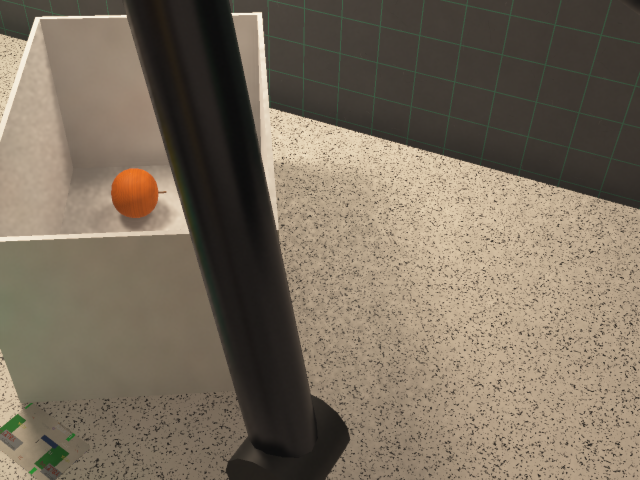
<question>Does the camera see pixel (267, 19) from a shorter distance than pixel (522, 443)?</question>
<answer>No.</answer>
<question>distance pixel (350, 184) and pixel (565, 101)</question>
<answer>29.3 centimeters.</answer>
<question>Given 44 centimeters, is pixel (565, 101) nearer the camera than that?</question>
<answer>No.</answer>
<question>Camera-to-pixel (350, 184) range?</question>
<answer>109.2 centimeters.</answer>
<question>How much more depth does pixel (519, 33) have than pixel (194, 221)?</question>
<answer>58.4 centimeters.</answer>
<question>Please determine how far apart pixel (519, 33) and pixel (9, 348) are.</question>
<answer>68.8 centimeters.</answer>
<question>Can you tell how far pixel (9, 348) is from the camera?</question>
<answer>76.9 centimeters.</answer>
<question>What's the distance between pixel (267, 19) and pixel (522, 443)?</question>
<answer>67.3 centimeters.</answer>
